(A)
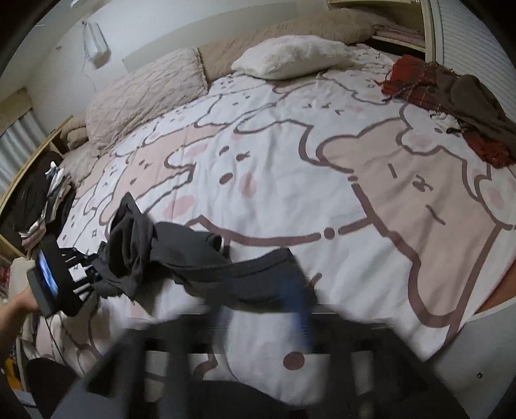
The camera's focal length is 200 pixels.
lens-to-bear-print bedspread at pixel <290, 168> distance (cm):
27.6
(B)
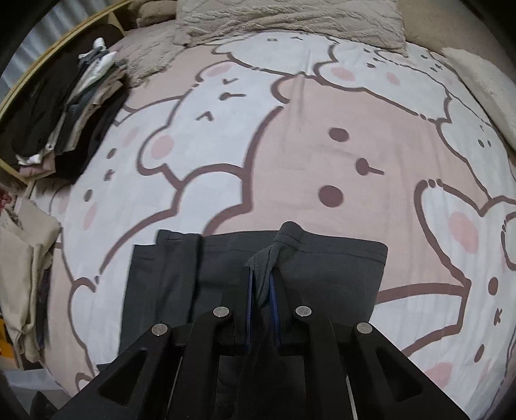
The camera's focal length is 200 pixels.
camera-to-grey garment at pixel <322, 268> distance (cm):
14.5
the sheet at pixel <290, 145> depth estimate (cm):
20.6
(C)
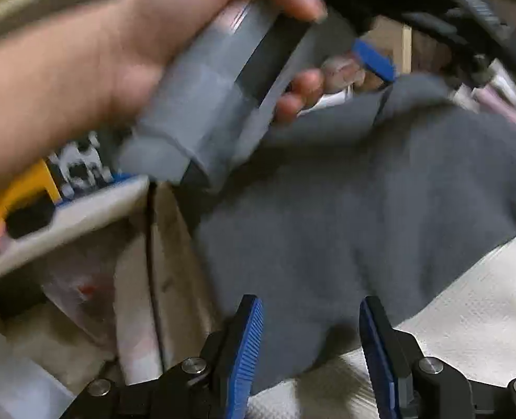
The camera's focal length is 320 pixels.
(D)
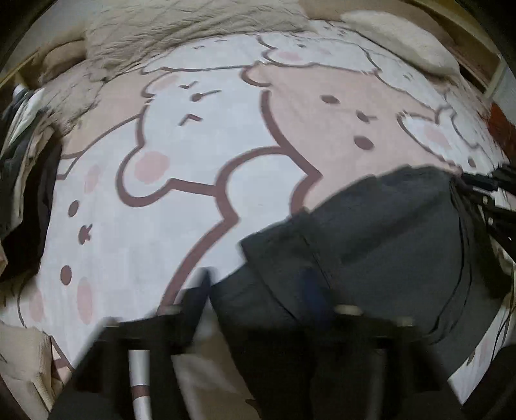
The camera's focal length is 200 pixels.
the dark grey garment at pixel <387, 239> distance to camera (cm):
13.7
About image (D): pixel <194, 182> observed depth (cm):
17.5
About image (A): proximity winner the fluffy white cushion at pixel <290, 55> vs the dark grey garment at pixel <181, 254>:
dark grey garment
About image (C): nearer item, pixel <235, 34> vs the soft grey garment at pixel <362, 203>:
pixel <235, 34>
